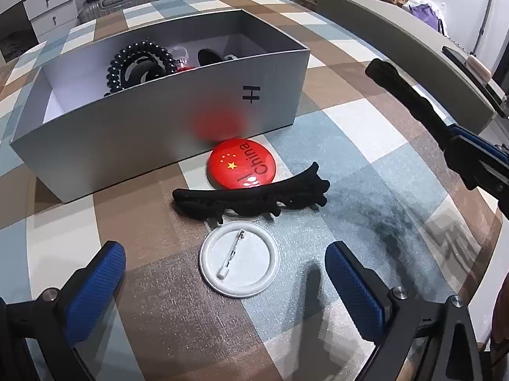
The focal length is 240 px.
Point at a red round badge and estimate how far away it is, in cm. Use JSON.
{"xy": [238, 163], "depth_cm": 14.5}
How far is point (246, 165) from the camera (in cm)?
14.5
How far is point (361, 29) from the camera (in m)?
0.322
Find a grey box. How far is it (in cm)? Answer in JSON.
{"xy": [82, 142], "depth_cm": 10.9}
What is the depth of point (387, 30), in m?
0.274
